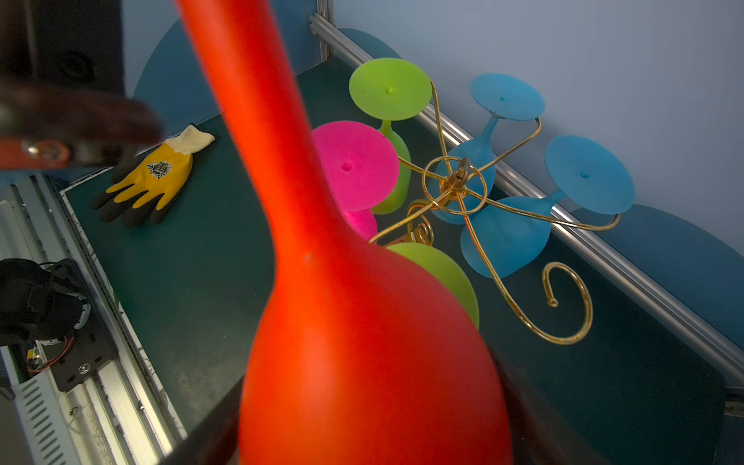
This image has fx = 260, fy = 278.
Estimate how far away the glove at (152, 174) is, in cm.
53.6
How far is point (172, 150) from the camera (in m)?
0.57
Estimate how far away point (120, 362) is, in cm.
41.8
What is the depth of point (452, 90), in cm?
60.5
